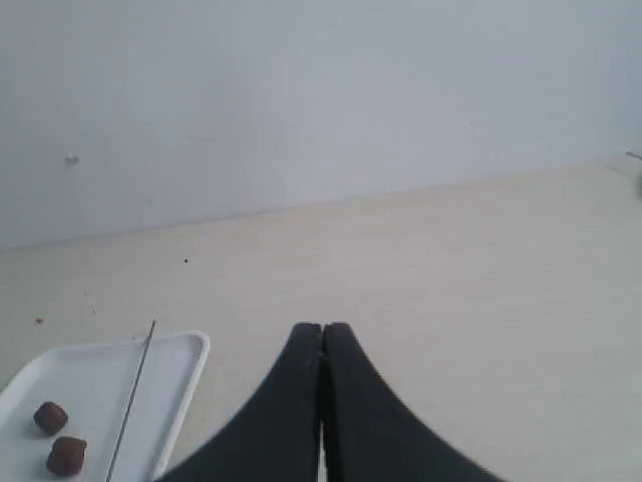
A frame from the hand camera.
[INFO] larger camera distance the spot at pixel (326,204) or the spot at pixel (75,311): The spot at pixel (326,204)
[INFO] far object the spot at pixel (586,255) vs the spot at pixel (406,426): The spot at pixel (586,255)
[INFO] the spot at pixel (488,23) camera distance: 55.3 cm
